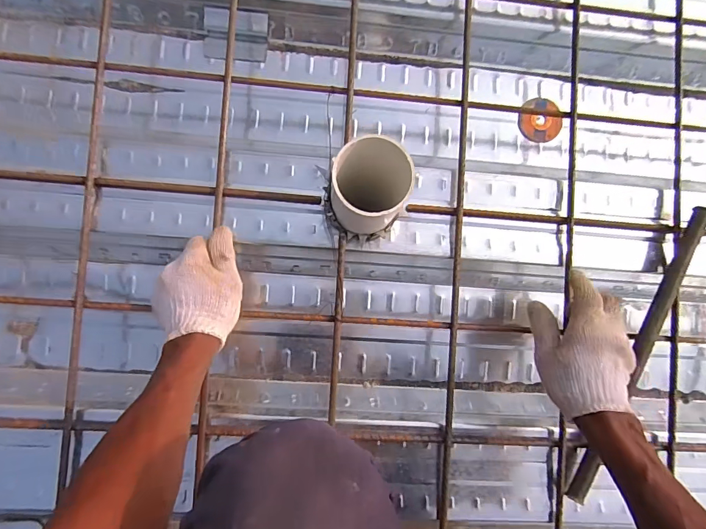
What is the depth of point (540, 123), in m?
0.600
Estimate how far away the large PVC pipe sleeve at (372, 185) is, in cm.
47.4
